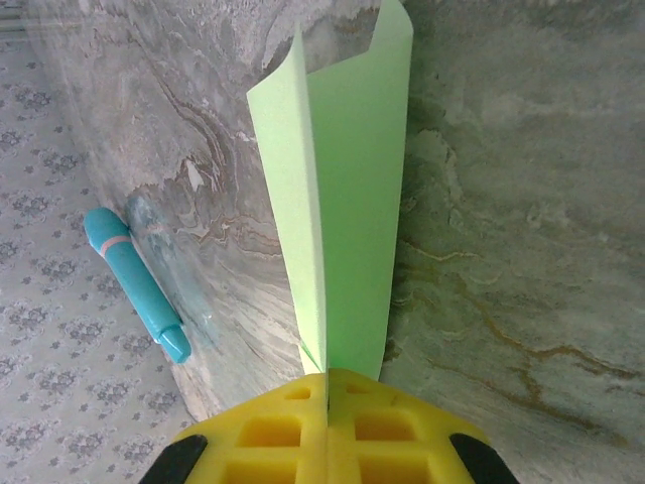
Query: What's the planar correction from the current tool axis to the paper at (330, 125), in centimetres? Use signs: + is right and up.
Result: 0.1, 5.7
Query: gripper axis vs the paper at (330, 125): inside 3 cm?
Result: No
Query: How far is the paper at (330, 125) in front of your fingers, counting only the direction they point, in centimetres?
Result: 2.8
